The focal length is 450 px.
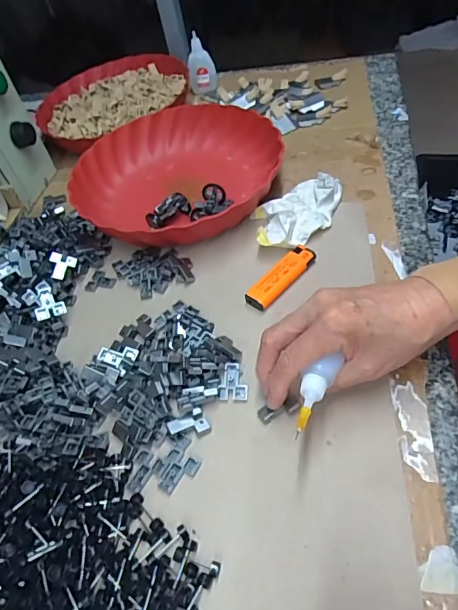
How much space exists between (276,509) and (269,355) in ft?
0.341

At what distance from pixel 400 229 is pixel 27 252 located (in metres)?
0.389

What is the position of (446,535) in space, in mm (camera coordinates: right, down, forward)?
(135, 143, 279)

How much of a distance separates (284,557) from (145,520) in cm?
9.5

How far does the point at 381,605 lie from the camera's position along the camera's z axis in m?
0.255

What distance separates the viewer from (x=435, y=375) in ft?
1.162

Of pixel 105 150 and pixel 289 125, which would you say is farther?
pixel 289 125

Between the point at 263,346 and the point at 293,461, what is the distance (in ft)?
0.276

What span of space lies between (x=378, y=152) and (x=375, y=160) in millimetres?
18

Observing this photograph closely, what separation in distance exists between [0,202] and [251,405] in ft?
1.377

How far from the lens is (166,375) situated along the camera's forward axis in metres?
0.363

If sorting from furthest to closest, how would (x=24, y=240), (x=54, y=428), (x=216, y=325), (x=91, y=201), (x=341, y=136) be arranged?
(x=341, y=136), (x=91, y=201), (x=24, y=240), (x=216, y=325), (x=54, y=428)

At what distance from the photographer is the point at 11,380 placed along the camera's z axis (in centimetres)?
38.6

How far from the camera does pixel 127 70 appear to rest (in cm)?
75.7

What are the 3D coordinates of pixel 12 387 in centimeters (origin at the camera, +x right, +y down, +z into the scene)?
(-18.4, 7.0, 38.1)

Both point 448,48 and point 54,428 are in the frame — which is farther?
point 448,48

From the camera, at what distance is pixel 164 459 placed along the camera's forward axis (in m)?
0.332

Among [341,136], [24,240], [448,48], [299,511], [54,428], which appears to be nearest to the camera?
[299,511]

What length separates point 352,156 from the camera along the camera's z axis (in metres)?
0.549

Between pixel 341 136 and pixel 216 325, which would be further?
pixel 341 136

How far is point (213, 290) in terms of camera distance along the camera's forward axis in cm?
44.2

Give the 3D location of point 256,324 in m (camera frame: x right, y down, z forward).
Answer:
(0.025, 0.018, 0.405)

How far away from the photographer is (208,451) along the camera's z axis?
1.098 feet
